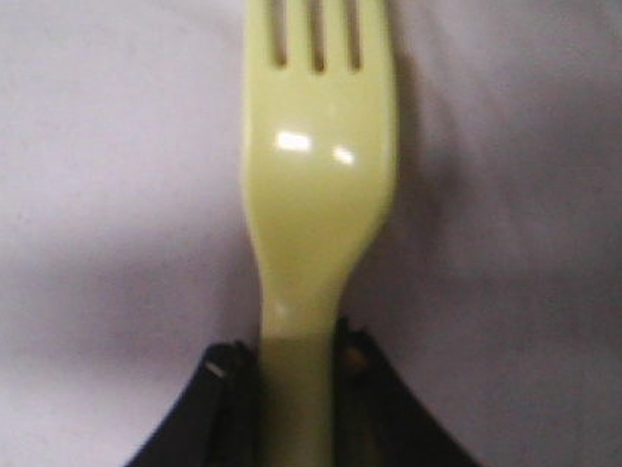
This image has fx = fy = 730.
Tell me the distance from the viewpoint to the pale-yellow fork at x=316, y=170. Estimated at 10.5 cm.
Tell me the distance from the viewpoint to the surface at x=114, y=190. Estimated at 11.8 cm.
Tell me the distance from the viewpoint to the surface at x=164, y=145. Estimated at 11.6 cm.
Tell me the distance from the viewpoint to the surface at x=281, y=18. Estimated at 10.5 cm.
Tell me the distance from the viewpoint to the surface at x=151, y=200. Estimated at 11.9 cm.
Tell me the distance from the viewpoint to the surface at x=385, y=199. Estimated at 10.5 cm.
